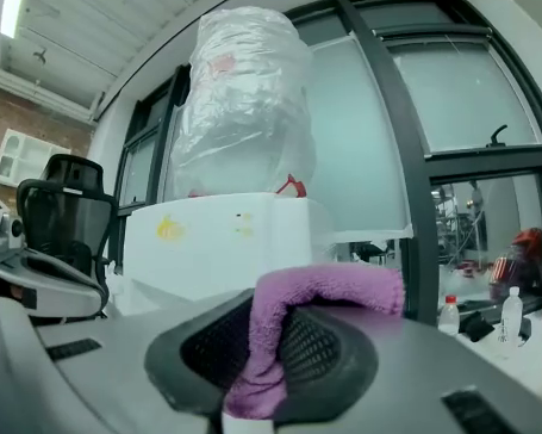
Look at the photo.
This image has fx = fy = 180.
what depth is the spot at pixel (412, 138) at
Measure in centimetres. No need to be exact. 56 cm.
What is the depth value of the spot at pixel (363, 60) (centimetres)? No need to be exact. 72 cm.
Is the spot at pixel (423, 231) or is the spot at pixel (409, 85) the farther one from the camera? The spot at pixel (409, 85).
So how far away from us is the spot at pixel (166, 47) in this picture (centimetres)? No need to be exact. 115 cm.
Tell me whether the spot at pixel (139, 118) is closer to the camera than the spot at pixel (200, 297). Nope.
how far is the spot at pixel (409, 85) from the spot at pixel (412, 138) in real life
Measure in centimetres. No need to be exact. 36 cm.
